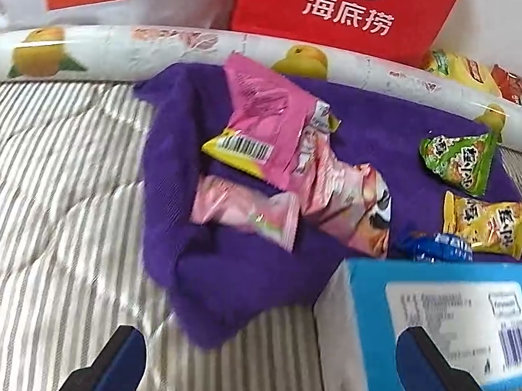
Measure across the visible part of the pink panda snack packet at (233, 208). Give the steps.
Real size ≈ 6.9 cm
Edge pixels: (194, 199), (297, 223)
Size in pixels = √((297 − 194)² + (223 − 199)²) = 106 px
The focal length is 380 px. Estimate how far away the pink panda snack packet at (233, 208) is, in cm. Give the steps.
Depth = focal length × real size / size in pixels = 380 × 6.9 / 106 = 24.7 cm
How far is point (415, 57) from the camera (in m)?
0.38
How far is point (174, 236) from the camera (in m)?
0.20
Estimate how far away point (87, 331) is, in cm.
19.8
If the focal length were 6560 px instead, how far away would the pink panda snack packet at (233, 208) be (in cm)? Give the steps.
Depth = focal length × real size / size in pixels = 6560 × 6.9 / 106 = 427.0 cm
